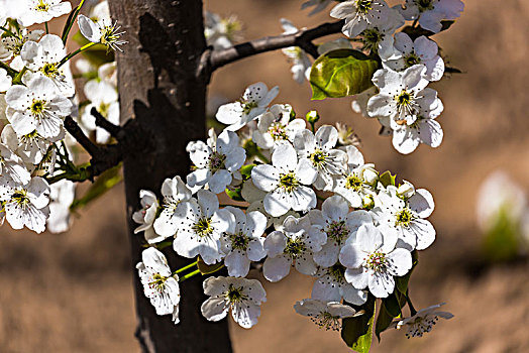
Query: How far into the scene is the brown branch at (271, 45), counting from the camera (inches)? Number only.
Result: 18.3
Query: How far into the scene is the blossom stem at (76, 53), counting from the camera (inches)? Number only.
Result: 15.8
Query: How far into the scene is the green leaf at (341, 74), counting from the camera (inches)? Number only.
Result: 16.1
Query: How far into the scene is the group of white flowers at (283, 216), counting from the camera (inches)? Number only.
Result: 15.2
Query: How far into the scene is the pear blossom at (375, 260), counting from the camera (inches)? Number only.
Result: 14.6
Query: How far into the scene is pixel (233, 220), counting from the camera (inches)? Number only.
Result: 14.9
